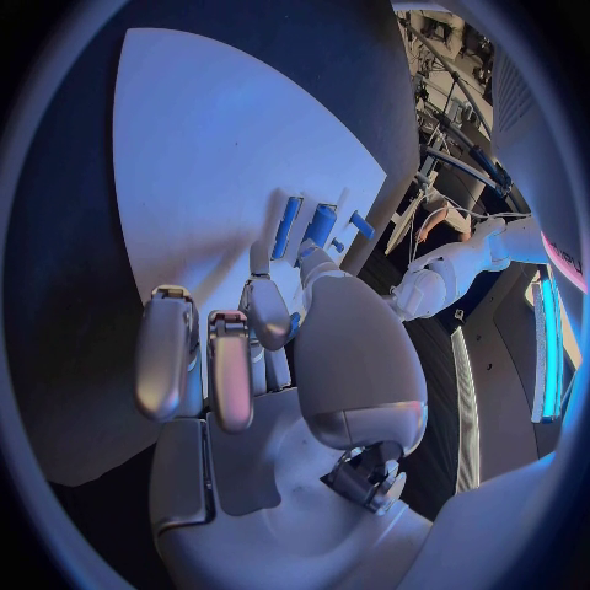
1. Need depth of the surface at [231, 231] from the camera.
11.9 centimetres
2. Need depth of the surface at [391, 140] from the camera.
20.8 centimetres
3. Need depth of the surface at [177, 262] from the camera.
9.8 centimetres
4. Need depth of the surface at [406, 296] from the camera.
32.2 centimetres
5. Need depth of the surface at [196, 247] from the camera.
10.3 centimetres
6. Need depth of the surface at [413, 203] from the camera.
120.8 centimetres
